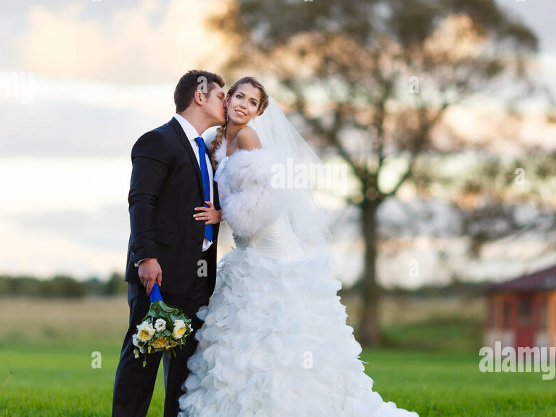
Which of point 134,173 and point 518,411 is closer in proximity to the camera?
point 134,173

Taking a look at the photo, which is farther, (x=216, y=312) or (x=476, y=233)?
(x=476, y=233)

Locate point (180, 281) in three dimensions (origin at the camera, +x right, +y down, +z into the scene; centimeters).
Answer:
(-68, 51, 679)

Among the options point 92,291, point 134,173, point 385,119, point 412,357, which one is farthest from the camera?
point 92,291

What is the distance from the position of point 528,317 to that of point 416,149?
6.83 meters

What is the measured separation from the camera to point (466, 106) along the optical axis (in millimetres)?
34401

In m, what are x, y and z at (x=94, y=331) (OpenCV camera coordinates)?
(-6.98, 4.66, 36.92)

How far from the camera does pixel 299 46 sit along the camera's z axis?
1346 inches

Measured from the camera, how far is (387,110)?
33.5 metres

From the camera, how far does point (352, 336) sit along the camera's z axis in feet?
23.5

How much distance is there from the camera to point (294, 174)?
23.2ft

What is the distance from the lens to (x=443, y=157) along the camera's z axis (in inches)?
1303

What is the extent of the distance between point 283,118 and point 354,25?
27194mm

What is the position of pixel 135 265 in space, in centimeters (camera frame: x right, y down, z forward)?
(-97, 39, 662)

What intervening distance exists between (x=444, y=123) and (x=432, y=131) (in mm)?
685

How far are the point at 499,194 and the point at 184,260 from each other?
25.4m

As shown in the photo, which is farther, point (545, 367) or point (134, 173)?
point (545, 367)

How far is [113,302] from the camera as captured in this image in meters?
49.7

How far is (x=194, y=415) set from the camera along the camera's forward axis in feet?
22.6

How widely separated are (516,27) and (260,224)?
96.9ft

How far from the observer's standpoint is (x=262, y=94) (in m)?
7.04

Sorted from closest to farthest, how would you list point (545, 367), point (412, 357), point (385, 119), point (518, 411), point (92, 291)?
1. point (518, 411)
2. point (545, 367)
3. point (412, 357)
4. point (385, 119)
5. point (92, 291)

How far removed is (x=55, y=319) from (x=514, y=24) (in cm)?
2117
